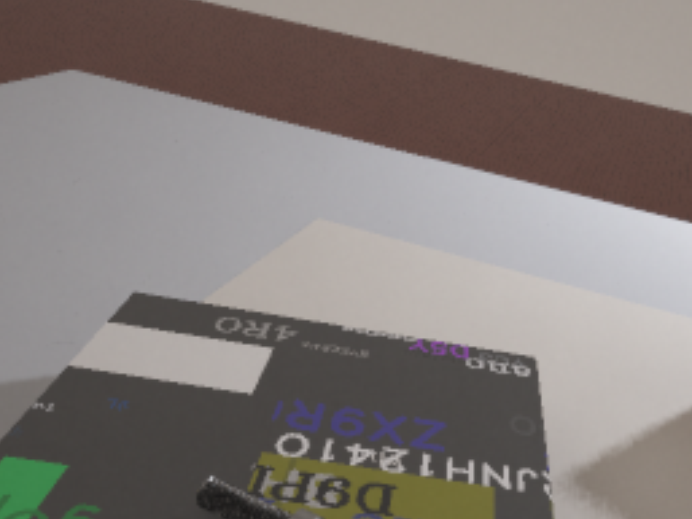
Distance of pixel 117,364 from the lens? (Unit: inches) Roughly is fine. 10 inches
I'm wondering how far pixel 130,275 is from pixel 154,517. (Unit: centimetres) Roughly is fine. 19 centimetres
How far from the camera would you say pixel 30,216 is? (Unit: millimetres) 413 millimetres
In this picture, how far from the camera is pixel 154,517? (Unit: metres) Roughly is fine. 0.19 metres
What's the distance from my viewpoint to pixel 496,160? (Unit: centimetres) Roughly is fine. 290 centimetres
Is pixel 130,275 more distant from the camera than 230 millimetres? yes
